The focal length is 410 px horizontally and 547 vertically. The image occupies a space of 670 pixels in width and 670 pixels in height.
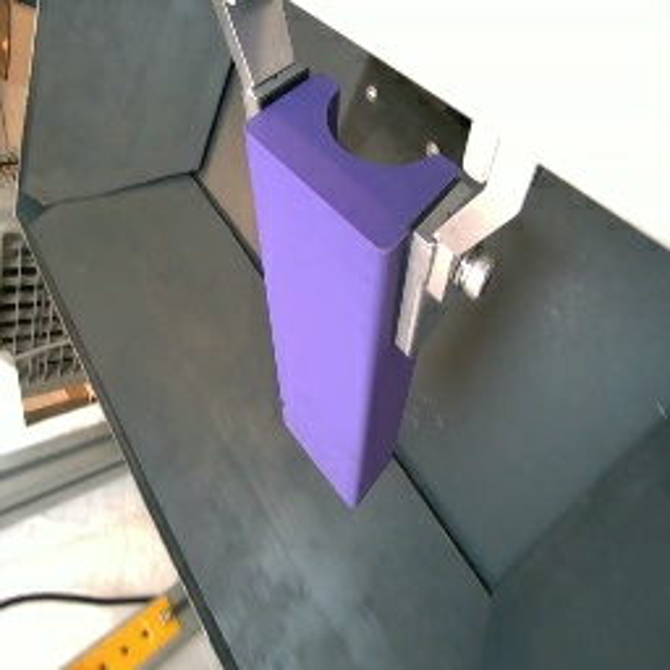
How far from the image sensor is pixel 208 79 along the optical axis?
0.494 m

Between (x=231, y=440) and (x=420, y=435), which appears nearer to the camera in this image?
(x=420, y=435)

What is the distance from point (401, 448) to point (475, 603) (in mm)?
119

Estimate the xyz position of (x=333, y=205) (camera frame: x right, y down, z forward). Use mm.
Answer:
(2, -26, 108)

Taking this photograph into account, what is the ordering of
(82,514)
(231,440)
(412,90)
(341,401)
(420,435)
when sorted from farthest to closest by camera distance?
(82,514) > (231,440) > (420,435) > (412,90) > (341,401)

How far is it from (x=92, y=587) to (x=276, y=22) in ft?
1.522

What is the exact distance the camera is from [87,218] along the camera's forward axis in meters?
0.541

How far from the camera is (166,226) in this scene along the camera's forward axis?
0.525m

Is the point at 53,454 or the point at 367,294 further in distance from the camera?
the point at 53,454

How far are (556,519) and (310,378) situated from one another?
0.876 ft

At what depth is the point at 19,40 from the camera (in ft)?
6.848

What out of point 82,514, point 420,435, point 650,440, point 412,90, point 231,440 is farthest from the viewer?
point 82,514

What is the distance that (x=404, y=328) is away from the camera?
12.4 cm

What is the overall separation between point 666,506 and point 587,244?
0.465ft

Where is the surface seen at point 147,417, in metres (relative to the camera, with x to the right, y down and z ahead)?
(-0.193, 0.067, 0.437)

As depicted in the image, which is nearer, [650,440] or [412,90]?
[650,440]

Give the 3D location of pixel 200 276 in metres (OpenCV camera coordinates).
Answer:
(-0.154, -0.053, 0.493)

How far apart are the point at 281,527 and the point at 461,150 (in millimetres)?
303

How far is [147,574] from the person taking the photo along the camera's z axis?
1.488ft

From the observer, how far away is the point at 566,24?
0.199ft

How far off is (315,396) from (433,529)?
0.249m

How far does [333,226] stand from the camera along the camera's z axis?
11.0 cm

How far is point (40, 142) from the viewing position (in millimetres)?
523
